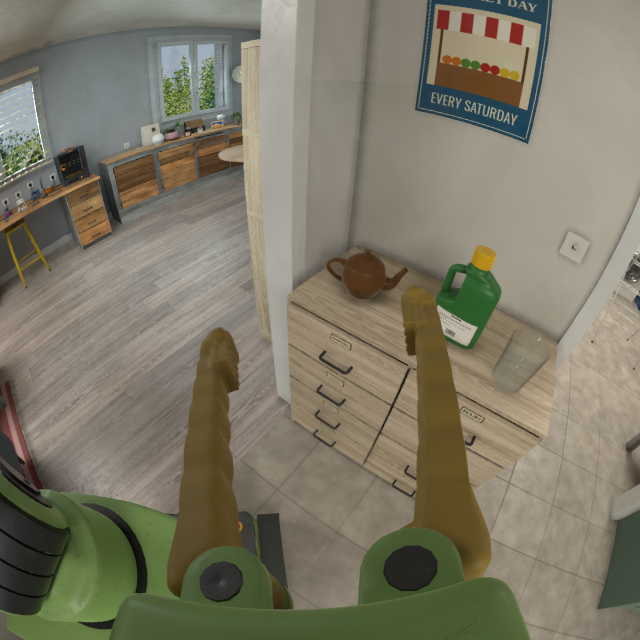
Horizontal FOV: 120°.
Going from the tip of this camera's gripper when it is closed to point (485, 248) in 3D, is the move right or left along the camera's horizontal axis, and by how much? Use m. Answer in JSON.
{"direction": "right", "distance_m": 0.414}

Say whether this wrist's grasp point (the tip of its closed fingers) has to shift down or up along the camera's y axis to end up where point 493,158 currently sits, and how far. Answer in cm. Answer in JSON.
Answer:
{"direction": "up", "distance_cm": 47.6}

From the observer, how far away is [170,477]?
3.982 ft

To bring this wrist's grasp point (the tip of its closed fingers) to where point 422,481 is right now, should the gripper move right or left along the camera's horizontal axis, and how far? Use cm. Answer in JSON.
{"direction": "right", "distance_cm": 2.4}

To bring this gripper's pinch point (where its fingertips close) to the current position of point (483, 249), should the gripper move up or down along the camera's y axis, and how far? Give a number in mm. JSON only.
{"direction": "up", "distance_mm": 177}

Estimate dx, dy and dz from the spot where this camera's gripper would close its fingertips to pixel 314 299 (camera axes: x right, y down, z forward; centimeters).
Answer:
(-1.5, -6.6, 76.2)

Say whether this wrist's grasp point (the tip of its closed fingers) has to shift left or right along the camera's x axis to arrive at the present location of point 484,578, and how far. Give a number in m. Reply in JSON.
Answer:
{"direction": "right", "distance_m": 0.023}

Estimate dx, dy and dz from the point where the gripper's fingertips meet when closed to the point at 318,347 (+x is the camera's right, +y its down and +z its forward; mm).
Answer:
(-3, 83, 791)

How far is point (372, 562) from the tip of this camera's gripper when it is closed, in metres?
0.138

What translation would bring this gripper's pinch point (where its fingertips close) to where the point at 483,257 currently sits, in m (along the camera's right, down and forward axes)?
(0.393, -0.153, 0.476)

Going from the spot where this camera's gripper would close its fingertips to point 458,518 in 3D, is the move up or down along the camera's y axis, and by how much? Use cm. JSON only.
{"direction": "down", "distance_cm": 3.5}

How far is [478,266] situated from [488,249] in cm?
5.6

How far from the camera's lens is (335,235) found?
112.4 cm

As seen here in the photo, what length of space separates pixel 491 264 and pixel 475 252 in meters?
0.050

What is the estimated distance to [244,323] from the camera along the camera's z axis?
2.001 meters

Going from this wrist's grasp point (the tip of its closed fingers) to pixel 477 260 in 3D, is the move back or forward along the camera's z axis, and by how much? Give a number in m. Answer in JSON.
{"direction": "forward", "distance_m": 0.493}

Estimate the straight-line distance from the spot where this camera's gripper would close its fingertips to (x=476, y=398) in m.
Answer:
0.685

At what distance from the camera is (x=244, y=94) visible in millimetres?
965

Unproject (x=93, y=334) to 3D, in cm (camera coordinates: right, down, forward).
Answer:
(-167.6, 10.7, 182.9)
